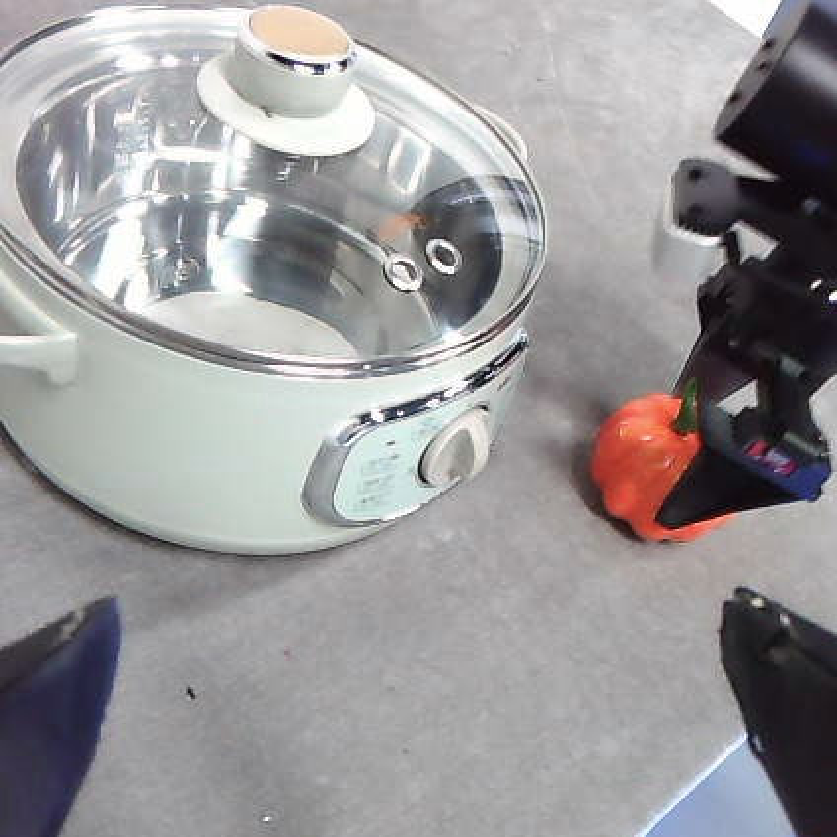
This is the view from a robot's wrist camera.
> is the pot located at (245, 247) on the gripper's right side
No.
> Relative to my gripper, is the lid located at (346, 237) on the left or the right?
Left.
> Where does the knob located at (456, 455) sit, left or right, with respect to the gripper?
Right.
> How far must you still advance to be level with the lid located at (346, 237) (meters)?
Around 0.372 m.
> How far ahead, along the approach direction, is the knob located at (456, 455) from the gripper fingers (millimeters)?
Around 234 mm.
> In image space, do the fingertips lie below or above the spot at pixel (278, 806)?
Above.
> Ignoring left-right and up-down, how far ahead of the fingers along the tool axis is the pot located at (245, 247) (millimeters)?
Around 379 mm.
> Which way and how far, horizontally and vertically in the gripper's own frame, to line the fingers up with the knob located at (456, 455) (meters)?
Right by 0.013 m, down by 0.065 m.
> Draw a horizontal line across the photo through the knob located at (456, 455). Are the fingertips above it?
No.
